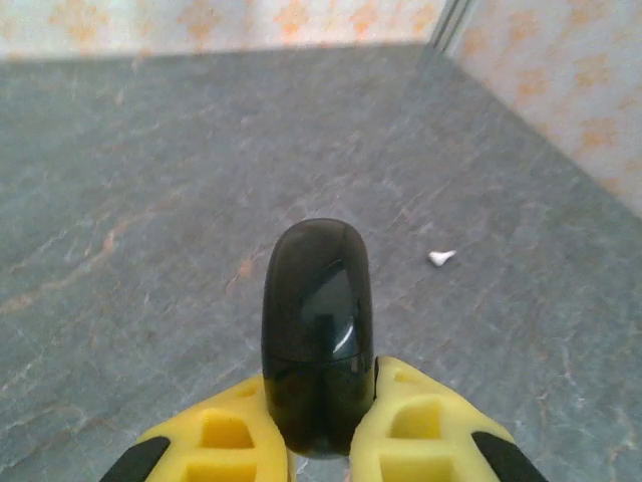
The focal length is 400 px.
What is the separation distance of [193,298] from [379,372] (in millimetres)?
257

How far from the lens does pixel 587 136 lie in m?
0.631

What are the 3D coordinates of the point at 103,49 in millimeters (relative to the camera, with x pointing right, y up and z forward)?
(-263, 238, 483)

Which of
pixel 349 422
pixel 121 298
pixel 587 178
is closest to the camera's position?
pixel 349 422

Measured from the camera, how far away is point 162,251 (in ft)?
1.089

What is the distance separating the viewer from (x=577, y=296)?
42.6cm

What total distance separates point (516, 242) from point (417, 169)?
145 mm

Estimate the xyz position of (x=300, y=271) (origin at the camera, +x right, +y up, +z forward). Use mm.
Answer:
(-3, -5, 69)

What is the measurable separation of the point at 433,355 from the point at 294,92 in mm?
381

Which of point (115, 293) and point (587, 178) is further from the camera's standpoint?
point (587, 178)

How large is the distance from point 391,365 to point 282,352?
1.24 inches

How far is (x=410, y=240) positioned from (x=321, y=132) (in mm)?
182

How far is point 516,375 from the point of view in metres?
0.345

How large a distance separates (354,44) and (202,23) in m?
0.268

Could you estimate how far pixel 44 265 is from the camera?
11.76 inches

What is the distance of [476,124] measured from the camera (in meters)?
0.607

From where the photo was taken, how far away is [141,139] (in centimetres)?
40.8

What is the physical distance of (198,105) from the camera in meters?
0.465

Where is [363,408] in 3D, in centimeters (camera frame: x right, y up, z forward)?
(0.8, -2.9, 6.9)

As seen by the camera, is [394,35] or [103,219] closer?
[103,219]

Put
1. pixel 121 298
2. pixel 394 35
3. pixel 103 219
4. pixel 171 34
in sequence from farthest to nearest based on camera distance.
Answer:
1. pixel 394 35
2. pixel 171 34
3. pixel 103 219
4. pixel 121 298

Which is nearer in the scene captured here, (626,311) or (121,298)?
(121,298)

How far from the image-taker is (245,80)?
0.521 metres
